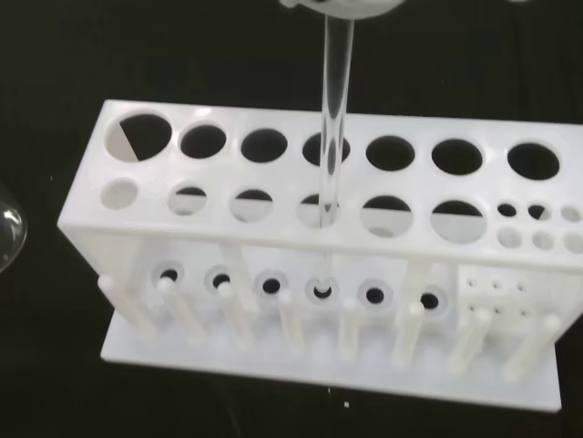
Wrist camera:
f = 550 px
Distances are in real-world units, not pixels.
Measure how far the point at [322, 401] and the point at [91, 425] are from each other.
11.5 cm
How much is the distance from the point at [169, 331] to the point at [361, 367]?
10.1 cm
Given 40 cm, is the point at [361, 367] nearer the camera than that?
yes
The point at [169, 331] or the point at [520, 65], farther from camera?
the point at [520, 65]
